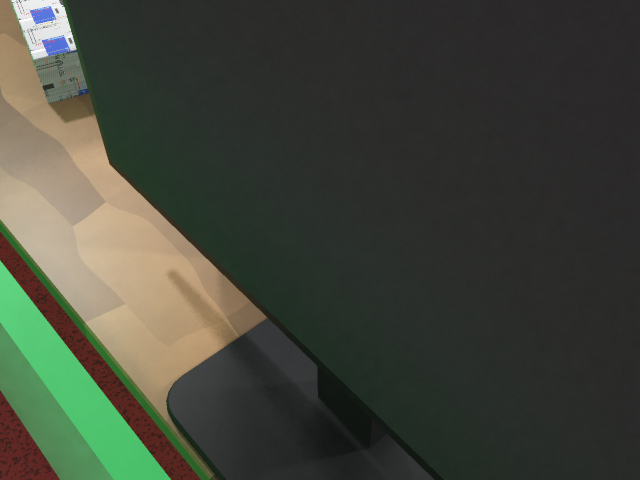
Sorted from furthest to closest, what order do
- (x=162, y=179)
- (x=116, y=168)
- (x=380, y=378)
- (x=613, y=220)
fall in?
(x=116, y=168)
(x=162, y=179)
(x=380, y=378)
(x=613, y=220)

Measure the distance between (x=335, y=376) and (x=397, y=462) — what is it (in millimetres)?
86

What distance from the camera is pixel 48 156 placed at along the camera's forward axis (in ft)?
2.42

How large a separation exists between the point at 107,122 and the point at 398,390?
31.7 centimetres

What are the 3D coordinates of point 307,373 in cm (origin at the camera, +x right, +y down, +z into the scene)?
(-0.9, 10.1, 54.8)

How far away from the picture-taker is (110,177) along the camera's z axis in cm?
71.6

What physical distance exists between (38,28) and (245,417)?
52.3 centimetres

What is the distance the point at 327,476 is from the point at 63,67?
1.736 ft

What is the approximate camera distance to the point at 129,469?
343mm

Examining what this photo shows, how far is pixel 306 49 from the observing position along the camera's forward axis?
30.7 centimetres

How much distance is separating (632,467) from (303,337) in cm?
23.5

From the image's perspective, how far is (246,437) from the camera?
512 mm

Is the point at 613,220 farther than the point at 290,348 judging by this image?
No

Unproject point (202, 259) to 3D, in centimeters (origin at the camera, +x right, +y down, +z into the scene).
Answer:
(-10.4, 1.7, 64.1)

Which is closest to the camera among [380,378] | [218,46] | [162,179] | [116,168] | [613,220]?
[613,220]

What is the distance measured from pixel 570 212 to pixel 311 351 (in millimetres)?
264

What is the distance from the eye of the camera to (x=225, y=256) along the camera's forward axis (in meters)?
0.51

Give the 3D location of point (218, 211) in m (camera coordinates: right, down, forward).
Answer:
(-0.067, -0.019, 0.477)

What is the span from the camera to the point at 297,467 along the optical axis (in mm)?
497

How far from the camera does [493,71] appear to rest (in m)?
0.23

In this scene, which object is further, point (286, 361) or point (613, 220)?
point (286, 361)

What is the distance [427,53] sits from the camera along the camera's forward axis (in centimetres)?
25.2

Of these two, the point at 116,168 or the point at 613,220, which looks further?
the point at 116,168
